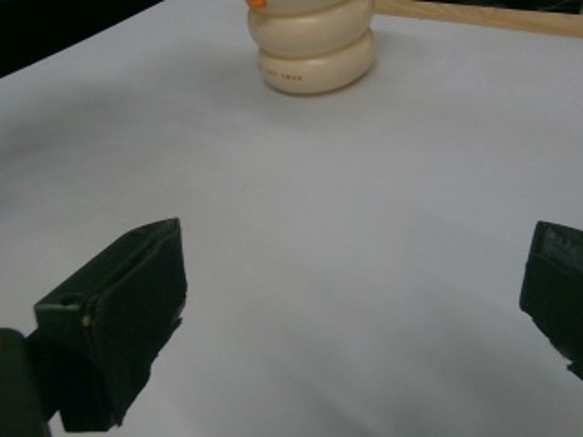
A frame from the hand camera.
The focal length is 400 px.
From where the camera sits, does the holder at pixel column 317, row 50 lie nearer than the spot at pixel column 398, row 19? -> yes
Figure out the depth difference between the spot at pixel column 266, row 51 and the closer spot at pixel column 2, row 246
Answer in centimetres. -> 5.1
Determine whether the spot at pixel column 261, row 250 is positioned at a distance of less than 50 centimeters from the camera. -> yes
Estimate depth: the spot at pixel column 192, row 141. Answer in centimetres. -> 31.4
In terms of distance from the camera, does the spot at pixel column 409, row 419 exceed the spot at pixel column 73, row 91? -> no
